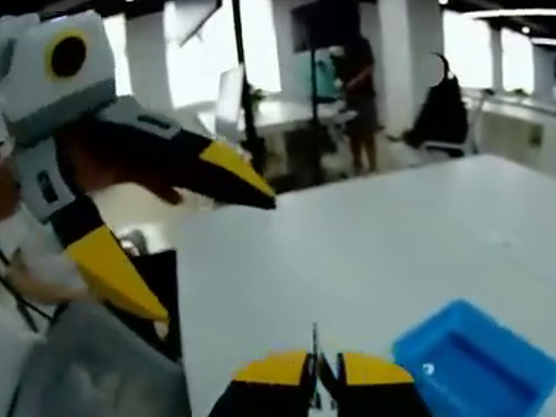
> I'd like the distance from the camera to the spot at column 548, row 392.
roughly 0.17m
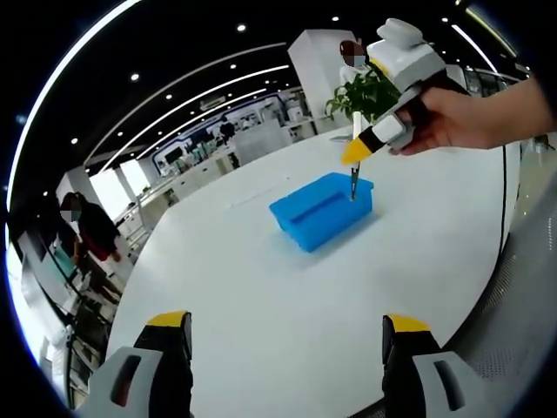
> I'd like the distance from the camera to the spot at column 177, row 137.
roughly 4.23m
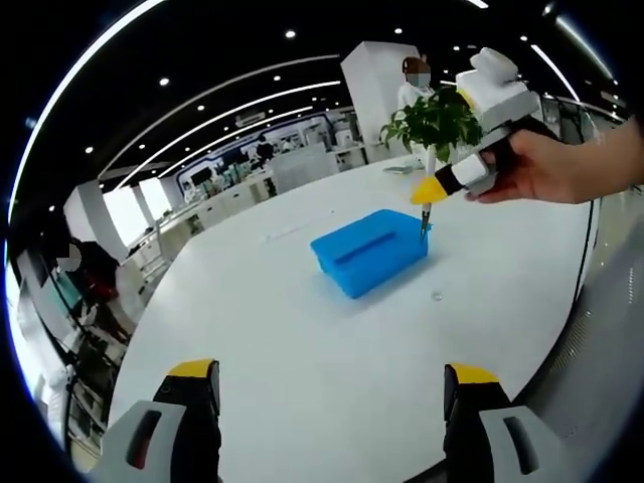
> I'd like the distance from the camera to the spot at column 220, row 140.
roughly 4.18m
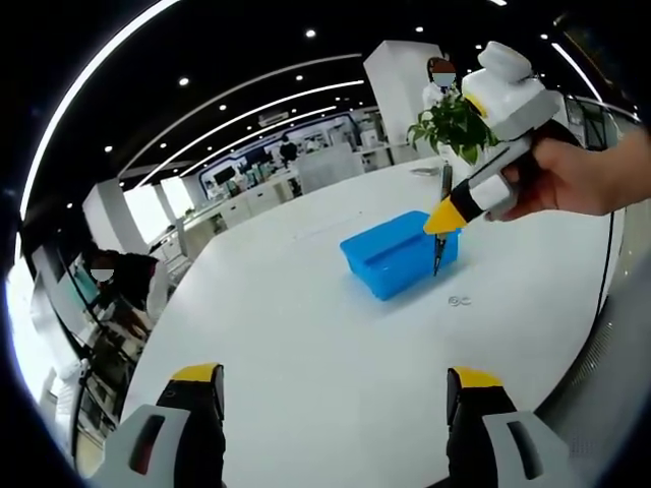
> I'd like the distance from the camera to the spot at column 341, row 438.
roughly 0.16m
